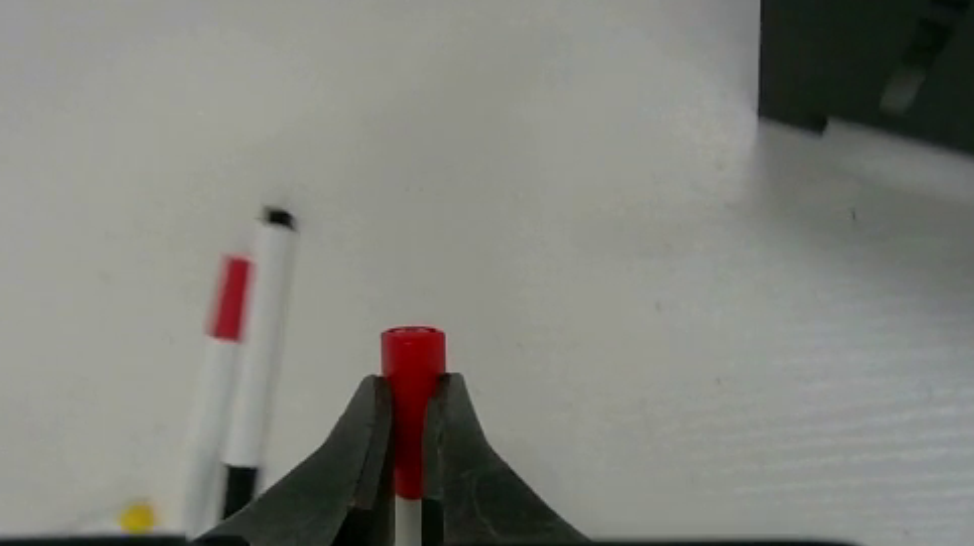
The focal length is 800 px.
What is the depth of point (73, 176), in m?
0.344
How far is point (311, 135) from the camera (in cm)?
30.2
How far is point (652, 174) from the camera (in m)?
0.254
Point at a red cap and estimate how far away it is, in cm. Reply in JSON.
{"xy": [234, 283], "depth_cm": 30.5}
